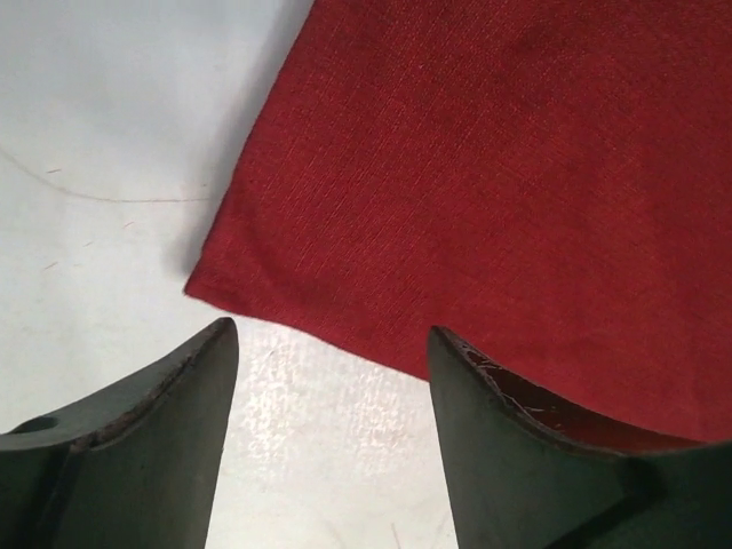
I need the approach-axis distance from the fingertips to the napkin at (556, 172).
62 mm.
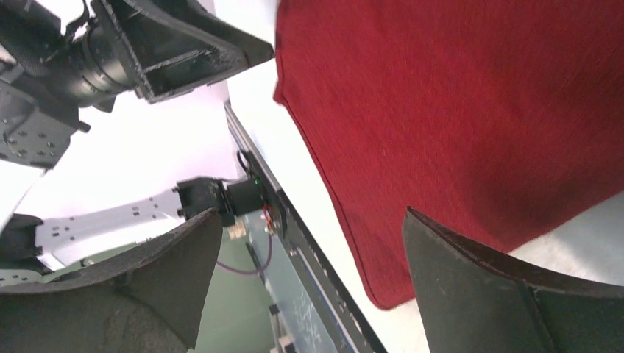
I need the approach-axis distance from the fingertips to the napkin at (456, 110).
32 mm.
